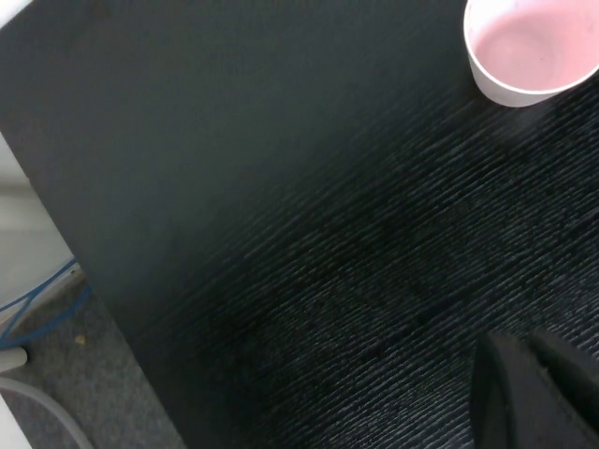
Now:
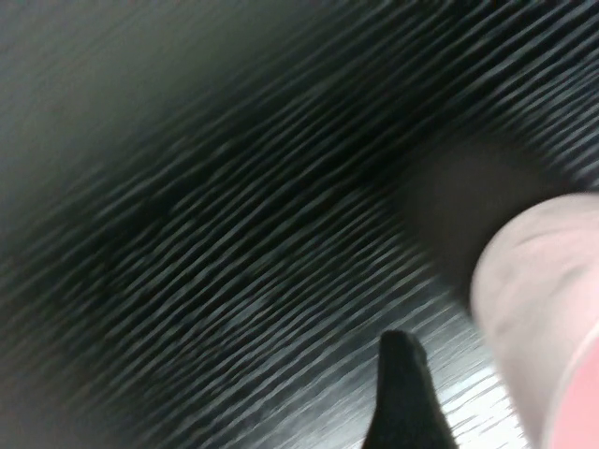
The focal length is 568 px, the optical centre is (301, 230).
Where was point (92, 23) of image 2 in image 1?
out of view
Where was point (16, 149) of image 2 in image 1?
[287, 23]
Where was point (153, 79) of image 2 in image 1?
out of view
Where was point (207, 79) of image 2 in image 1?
out of view
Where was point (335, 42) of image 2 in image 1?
out of view
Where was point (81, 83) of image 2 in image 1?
out of view
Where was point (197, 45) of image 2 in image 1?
out of view
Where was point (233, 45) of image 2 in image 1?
out of view
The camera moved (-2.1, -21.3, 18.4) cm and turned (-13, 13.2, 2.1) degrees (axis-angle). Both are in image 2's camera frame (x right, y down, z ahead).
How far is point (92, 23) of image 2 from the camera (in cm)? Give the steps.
Match in image 1: out of view, so can't triangulate
Estimated depth ≈ 16.9 cm
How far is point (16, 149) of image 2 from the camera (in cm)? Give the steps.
Match in image 1: (287, 23)
Lens distortion: small
Corrected for the turn = (287, 23) rotated by (13, -13.2, -2.1) degrees = (131, -148)
Parallax in y = -148 - 149 = -297 px
Pixels from centre = -148 - 230 = -378 px
Depth = (focal length × move down - pixels from centre × move ahead) / parallax = (568 × (-21.3) - (-378) × 18.4) / (-297) = (-12098.4 - (-6955.2)) / (-297) = -5143.2 / (-297) = 17.3 cm
